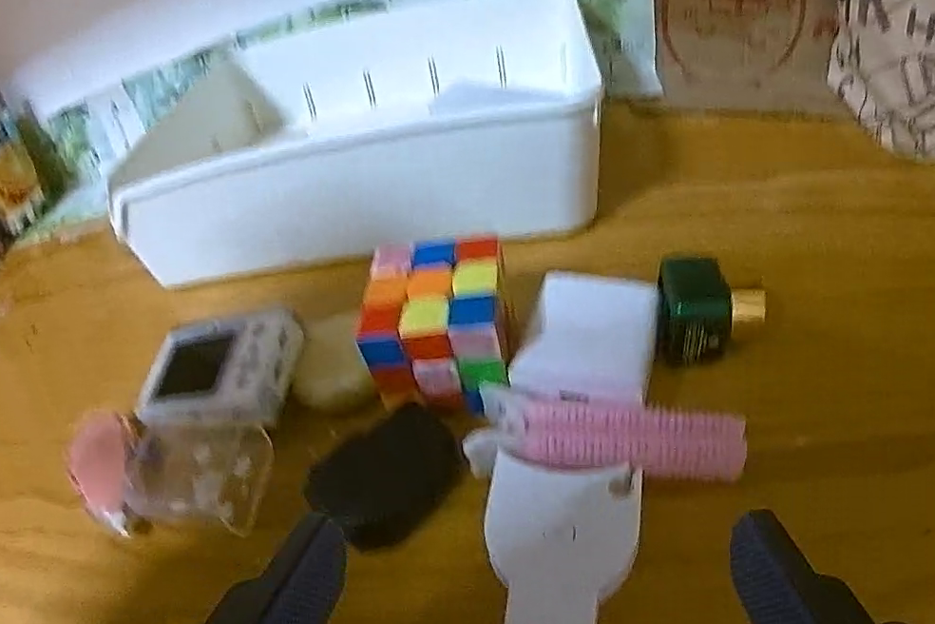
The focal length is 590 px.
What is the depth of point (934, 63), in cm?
29.8
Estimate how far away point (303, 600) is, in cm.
8.9
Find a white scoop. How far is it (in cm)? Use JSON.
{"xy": [560, 533], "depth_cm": 19.1}
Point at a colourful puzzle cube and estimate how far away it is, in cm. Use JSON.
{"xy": [433, 331], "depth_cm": 21.0}
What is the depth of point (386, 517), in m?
0.20
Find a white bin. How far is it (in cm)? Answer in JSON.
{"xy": [454, 117], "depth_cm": 25.6}
